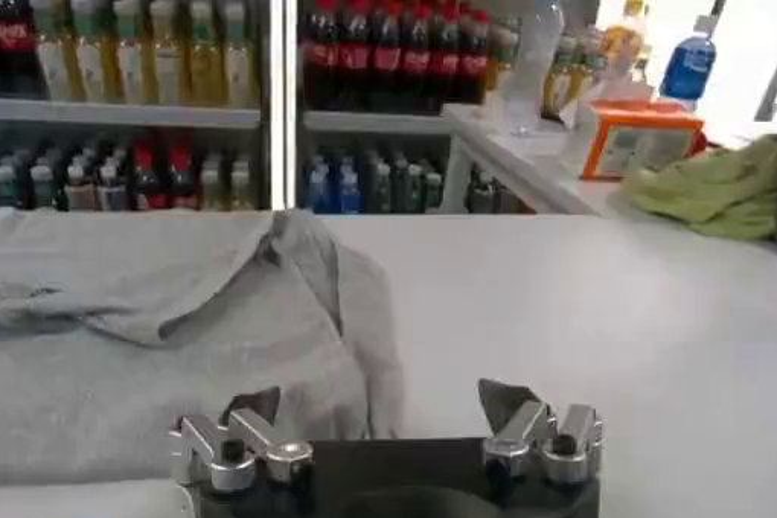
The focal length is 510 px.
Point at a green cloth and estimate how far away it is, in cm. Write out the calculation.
Location: (707, 183)
Edge pixels: (699, 154), (720, 236)
Size in the image = sqrt((720 - 699)**2 + (236 - 154)**2) = 85 px
True size ~ 9.5 cm
Depth = focal length * true size / size in the image = 510 * 9.5 / 85 = 57.0 cm
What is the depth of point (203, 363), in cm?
28.5
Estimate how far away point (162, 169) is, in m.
1.17
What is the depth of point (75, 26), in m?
1.00
